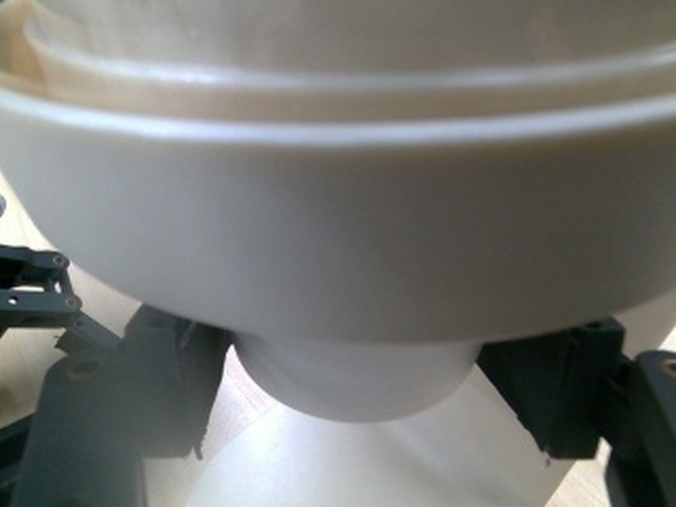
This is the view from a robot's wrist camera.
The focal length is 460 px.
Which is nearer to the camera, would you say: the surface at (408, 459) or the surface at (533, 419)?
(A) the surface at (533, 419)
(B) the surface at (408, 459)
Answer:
A
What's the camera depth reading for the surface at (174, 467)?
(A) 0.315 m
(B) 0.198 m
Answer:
B
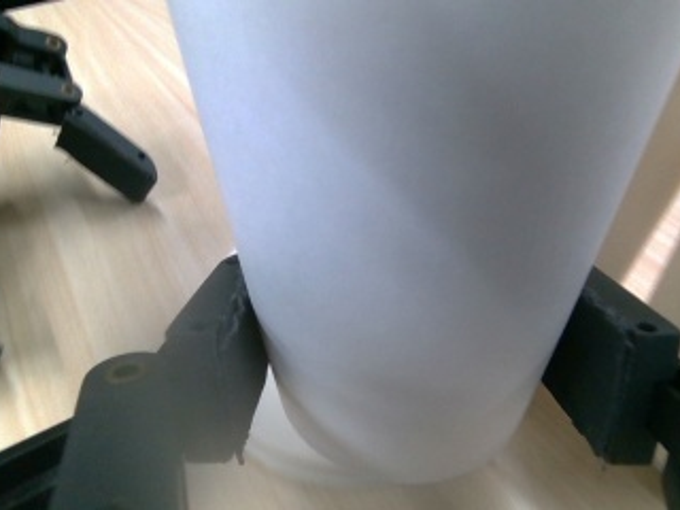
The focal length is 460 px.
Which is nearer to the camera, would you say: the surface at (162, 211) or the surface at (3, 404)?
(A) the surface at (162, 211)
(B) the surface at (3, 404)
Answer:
B
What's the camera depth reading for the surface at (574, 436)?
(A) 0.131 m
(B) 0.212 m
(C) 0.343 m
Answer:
A
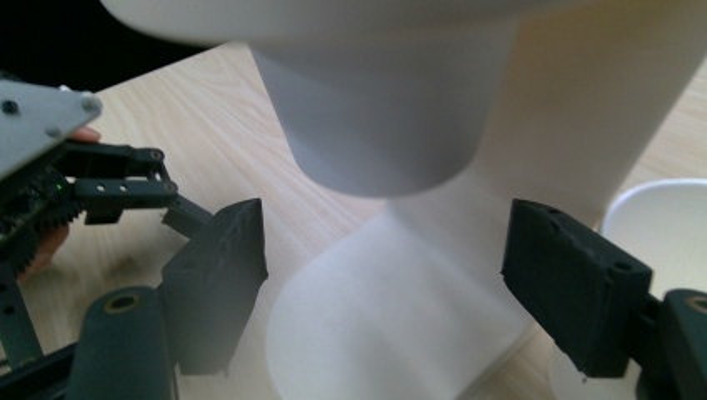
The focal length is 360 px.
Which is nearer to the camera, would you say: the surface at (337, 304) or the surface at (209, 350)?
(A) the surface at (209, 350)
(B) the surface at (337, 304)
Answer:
A
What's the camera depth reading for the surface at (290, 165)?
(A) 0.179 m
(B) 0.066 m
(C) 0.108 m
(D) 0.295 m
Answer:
D
